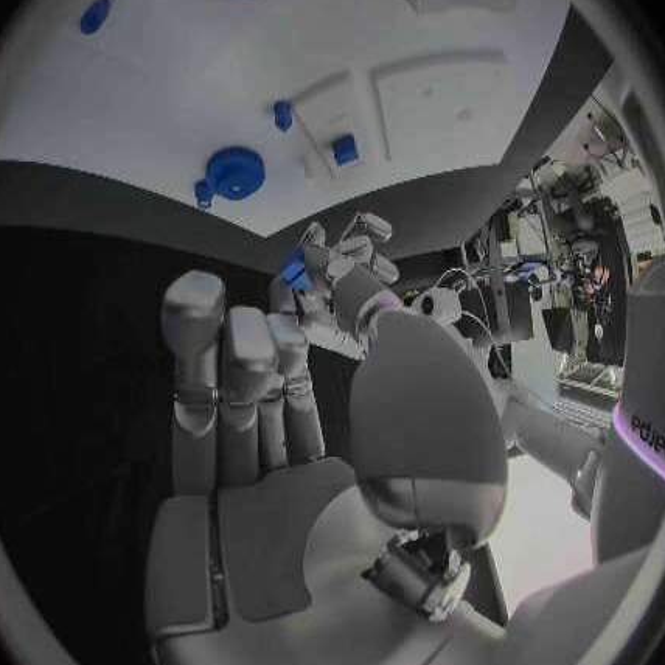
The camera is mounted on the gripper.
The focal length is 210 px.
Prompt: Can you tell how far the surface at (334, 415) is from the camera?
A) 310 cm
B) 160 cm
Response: B)

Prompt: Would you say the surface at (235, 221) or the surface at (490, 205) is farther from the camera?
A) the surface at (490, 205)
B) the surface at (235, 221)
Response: A)

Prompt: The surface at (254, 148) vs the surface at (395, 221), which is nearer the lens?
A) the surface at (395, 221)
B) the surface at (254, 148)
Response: B)

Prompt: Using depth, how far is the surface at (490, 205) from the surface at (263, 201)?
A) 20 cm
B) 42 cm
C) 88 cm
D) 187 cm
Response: B)

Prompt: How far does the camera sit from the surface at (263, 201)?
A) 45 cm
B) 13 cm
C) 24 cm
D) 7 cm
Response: C)

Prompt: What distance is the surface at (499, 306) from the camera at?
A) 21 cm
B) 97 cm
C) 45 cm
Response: B)

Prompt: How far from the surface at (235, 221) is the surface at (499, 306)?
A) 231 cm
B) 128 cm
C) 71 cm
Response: B)

